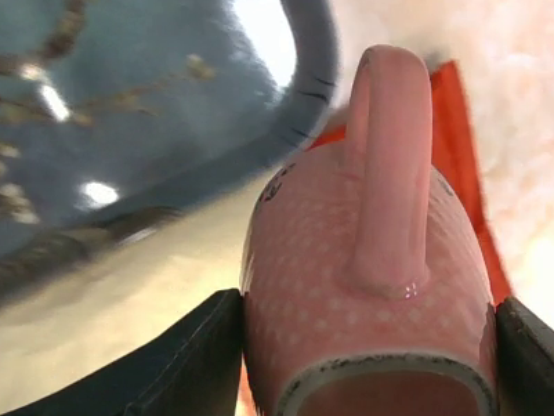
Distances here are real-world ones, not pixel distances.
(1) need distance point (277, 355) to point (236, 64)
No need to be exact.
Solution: Around 16 centimetres, point to point.
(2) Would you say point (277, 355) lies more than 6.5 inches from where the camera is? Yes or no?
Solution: no
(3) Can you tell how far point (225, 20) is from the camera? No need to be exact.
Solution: The camera is 24 centimetres from point (225, 20).
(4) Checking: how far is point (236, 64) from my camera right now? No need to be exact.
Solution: 24 centimetres.
